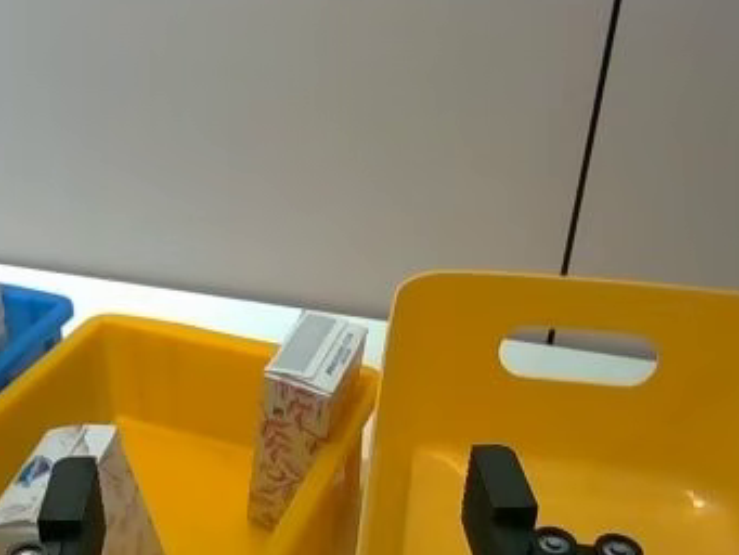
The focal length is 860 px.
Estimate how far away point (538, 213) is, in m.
0.576
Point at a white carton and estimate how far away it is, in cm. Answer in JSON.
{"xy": [313, 373], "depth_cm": 38.8}
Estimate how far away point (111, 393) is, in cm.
52.5
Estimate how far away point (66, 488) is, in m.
0.169
